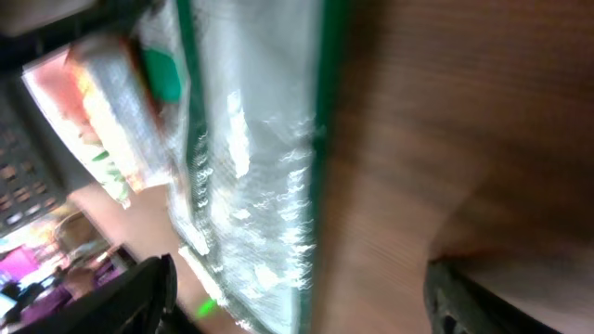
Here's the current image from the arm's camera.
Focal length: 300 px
Tell me the distance from the camera to pixel [122, 22]. Measure in cm. Round it. Format: JSON Answer: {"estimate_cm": 14}
Depth difference? pixel [465, 211] vs. pixel [593, 183]. Measure in cm. Round it. Format: JSON Answer: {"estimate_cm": 2}
Q: distance between pixel [465, 211] and pixel [523, 307], in cm? Round it. Format: JSON Answer: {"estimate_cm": 3}
In this picture, how far from the camera is pixel [313, 57], in cm? Round it. Format: JSON Answer: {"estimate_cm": 9}
Looking at this photo, what's the depth of pixel [523, 307], in cm? Round it. Format: JSON Answer: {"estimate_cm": 8}
From the camera, how far is pixel [169, 135], in cm? Round it. Format: JSON Answer: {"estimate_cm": 15}
